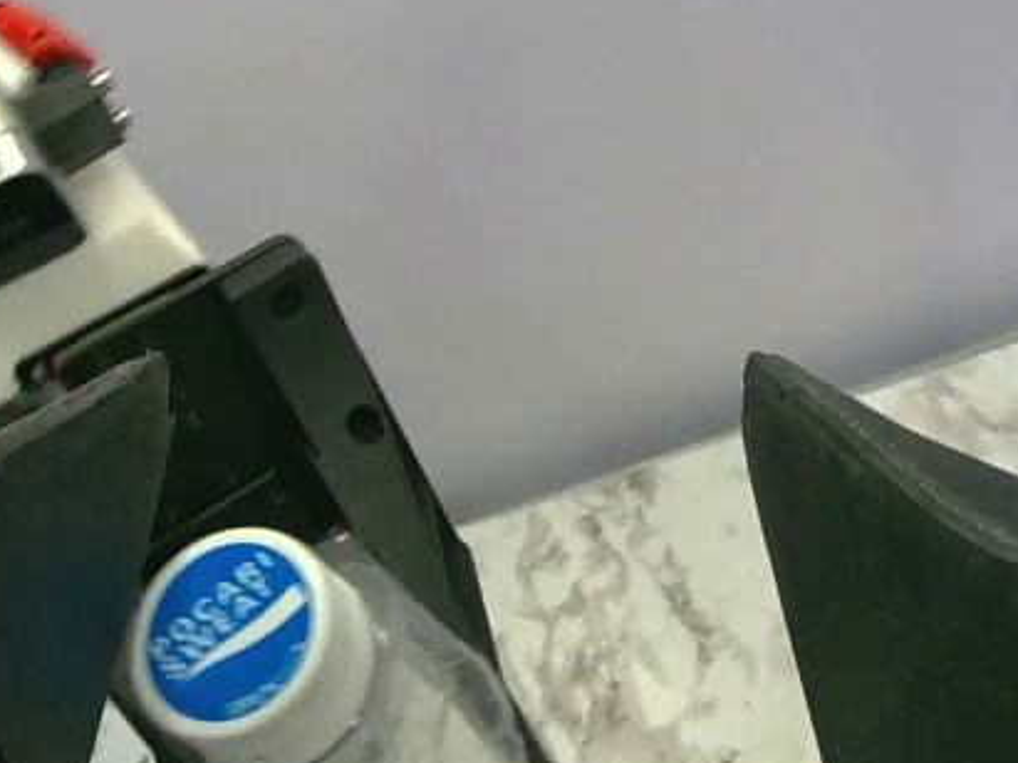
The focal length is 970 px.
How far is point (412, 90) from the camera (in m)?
0.644
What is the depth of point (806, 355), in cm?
82.9
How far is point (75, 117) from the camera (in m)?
0.195
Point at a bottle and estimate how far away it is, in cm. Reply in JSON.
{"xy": [343, 717], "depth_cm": 14.0}
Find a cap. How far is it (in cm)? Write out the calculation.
Location: (253, 647)
Edges: (151, 583), (356, 717)
Span in pixels = √((356 - 151)² + (717 - 583)²) = 245 px
Physical span ≈ 3.6 cm
Depth = focal length · physical span / span in pixels = 970 · 3.6 / 245 = 14.3 cm
